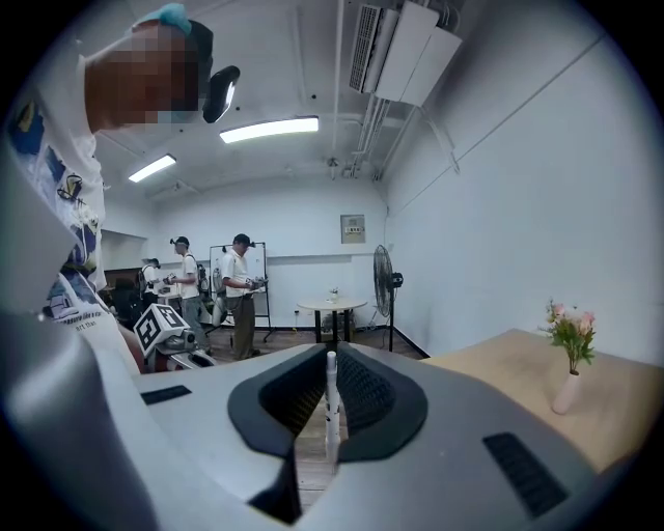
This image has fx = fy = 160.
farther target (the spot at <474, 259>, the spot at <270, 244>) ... the spot at <270, 244>
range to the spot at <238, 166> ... 2.5 m
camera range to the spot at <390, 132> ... 1.9 m
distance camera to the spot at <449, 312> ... 1.4 m
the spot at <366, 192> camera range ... 3.0 m
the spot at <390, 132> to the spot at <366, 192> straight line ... 1.2 m
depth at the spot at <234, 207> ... 2.9 m
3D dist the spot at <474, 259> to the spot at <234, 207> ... 3.9 m
